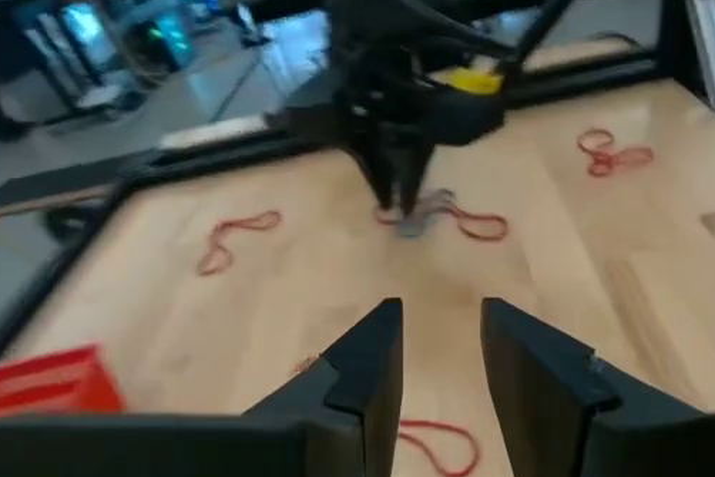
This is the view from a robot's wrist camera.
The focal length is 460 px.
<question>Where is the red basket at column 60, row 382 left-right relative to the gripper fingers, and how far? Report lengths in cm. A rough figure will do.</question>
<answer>Left by 26 centimeters</answer>
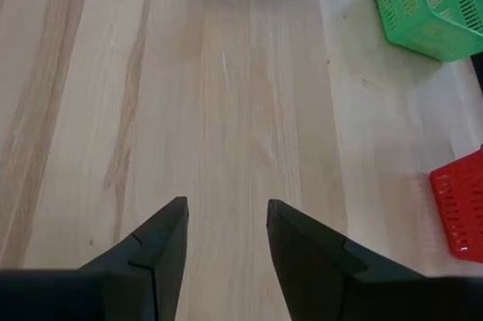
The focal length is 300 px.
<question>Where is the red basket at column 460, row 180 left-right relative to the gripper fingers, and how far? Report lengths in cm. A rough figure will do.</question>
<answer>Right by 24 centimeters</answer>
